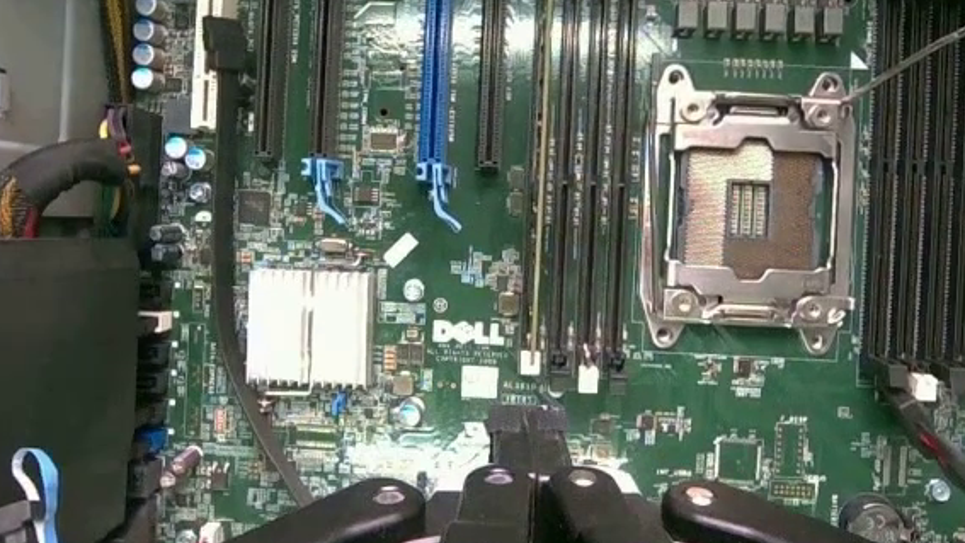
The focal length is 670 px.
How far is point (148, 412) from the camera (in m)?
0.24
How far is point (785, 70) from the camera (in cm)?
24.5
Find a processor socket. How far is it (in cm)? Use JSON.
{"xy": [748, 179], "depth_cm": 24.2}
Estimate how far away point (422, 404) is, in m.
0.25
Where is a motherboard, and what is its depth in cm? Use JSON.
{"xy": [562, 164], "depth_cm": 24.3}
